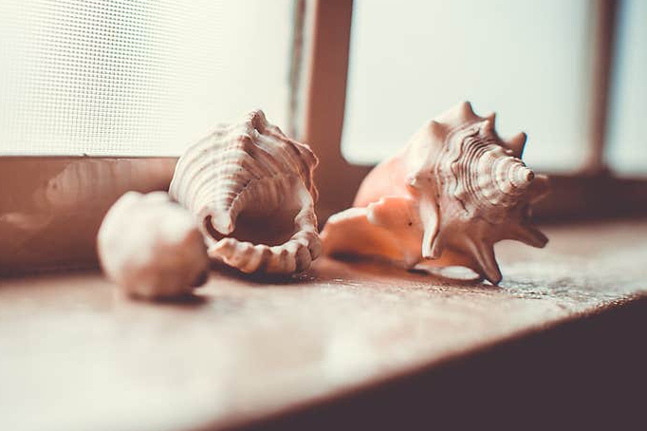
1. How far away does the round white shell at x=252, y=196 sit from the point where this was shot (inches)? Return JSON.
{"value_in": 12.5}
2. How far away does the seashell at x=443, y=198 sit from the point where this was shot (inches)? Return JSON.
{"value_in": 12.9}
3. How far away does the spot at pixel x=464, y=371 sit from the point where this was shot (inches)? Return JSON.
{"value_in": 10.2}
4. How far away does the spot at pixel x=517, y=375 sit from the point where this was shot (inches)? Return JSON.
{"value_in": 10.9}
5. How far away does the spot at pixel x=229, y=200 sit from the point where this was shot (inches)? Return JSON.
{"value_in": 12.2}
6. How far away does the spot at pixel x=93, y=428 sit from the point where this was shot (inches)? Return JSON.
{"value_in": 8.2}
